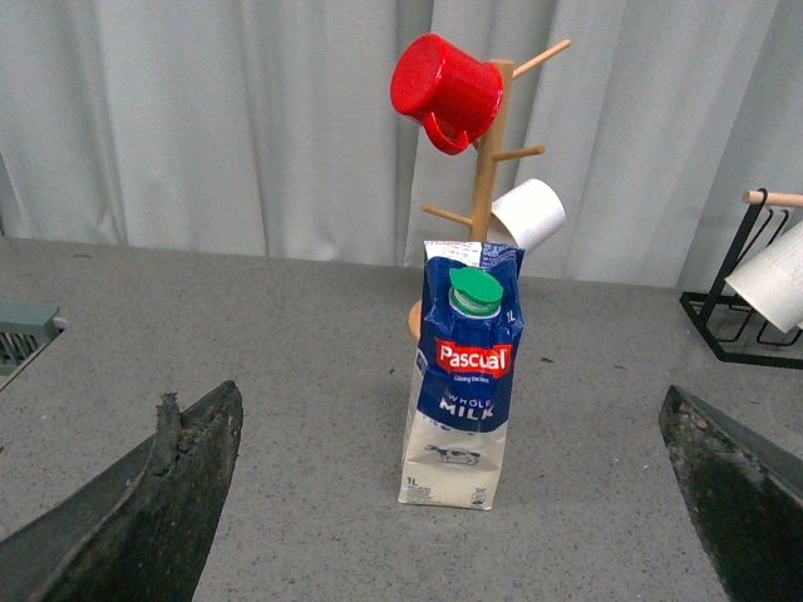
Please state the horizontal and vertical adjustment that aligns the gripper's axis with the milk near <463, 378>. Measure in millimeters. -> Move 27mm to the right and 118mm down.
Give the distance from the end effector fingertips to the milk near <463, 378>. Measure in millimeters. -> I estimate 201mm.
